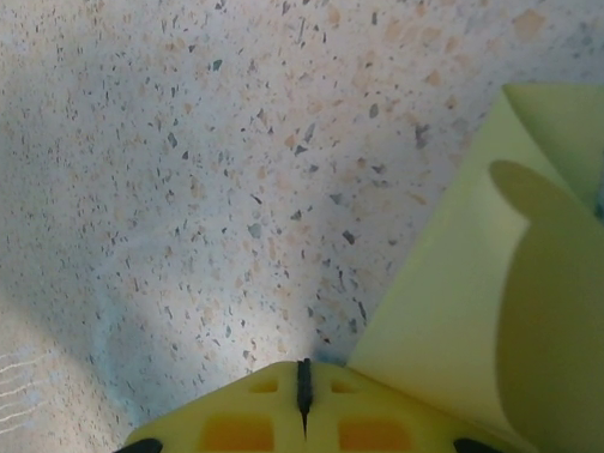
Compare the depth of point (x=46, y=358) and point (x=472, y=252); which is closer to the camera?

point (x=472, y=252)

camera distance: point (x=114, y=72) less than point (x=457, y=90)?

no

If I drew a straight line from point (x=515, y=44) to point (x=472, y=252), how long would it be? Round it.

3 centimeters

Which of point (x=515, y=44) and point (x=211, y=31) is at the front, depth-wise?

point (x=515, y=44)

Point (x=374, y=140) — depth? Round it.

8 centimeters

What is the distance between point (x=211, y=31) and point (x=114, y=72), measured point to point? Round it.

6 centimeters

